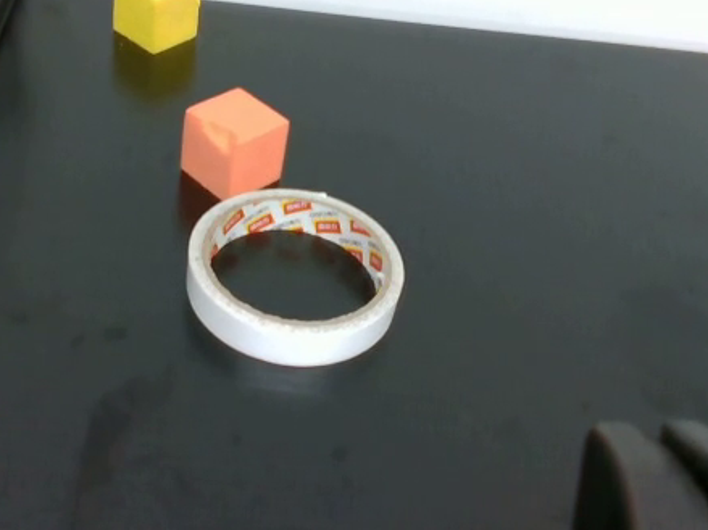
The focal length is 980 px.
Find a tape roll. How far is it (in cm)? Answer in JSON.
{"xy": [271, 339], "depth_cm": 43.0}
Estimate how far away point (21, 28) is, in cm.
61.0
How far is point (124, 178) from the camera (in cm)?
51.4
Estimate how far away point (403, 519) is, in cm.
38.2
